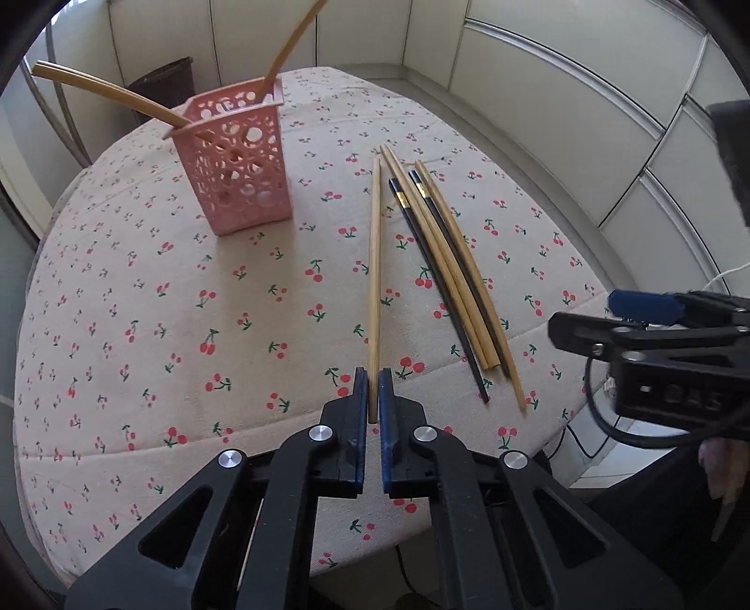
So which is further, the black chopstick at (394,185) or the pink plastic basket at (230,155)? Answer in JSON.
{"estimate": "black chopstick"}
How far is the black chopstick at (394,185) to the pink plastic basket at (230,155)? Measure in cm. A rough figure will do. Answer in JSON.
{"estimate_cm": 14}
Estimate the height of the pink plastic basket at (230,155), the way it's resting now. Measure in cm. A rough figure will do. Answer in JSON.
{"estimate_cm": 10}
